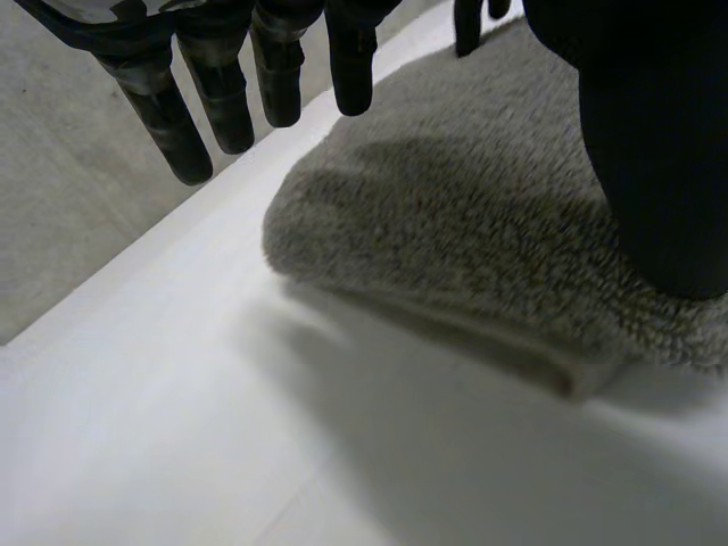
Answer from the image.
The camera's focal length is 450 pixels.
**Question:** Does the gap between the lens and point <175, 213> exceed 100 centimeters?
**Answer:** No.

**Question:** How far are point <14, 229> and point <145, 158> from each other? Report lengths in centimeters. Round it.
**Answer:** Roughly 17 centimeters.

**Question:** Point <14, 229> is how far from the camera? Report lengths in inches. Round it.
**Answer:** 21 inches from the camera.

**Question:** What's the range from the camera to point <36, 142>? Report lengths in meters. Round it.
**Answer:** Roughly 0.52 meters.

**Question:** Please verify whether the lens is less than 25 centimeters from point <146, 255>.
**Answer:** No.

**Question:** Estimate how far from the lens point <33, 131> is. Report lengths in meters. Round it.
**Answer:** Roughly 0.52 meters from the viewpoint.

